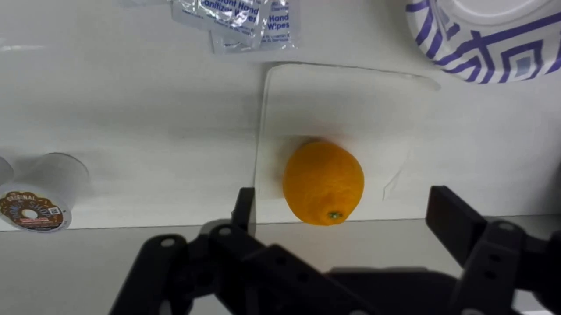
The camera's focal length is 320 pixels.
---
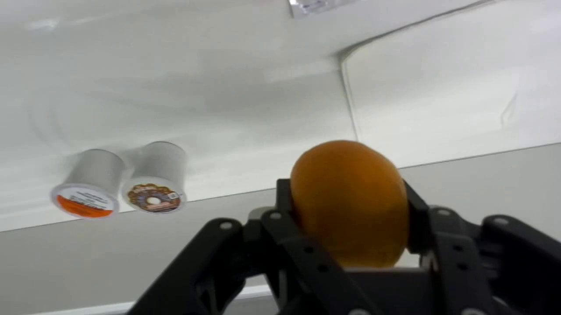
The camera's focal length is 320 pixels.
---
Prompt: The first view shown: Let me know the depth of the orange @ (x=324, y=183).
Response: 223mm.

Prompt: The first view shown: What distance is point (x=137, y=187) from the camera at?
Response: 281mm.

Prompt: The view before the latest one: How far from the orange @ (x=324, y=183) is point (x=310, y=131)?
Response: 51mm.

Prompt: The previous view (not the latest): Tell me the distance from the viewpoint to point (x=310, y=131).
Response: 256mm.

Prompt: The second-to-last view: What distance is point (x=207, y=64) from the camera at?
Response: 220mm.

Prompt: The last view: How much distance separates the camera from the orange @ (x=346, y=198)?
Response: 133mm.

